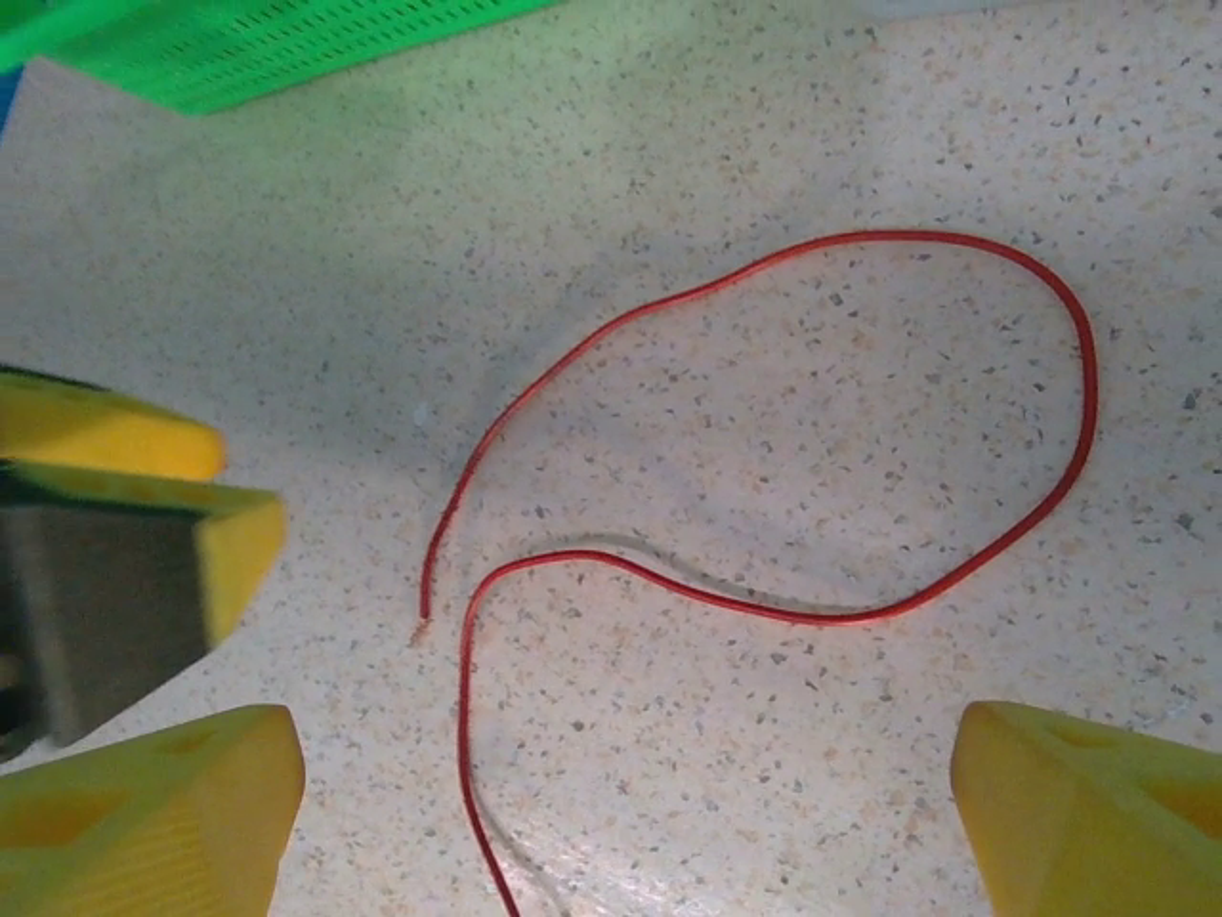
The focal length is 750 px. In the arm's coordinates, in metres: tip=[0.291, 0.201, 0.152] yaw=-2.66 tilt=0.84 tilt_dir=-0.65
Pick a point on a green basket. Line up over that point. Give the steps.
Green basket: at (188, 56)
Where the gripper would land: (831, 705)
Gap right in the image ~ -0.255 m
Gap up in the image ~ 0.285 m
Image right, in the arm's axes = (cos(yaw), sin(yaw)) = (cos(-2.66), sin(-2.66)) = (-0.886, -0.463)
Image up, in the arm's axes = (-sin(yaw), cos(yaw)) = (0.463, -0.886)
Move = gap right * image right + gap up * image up = -0.255 * (-0.886, -0.463) + 0.285 * (0.463, -0.886) = (0.358, -0.134) m
Goal = tip + move = (0.291, 0.201) + (0.358, -0.134) = (0.649, 0.067) m
Length of the move = sqrt(0.358**2 + (-0.134)**2) = 0.382 m
Already lined up (within 0.02 m)? 0.382 >= 0.02, so no
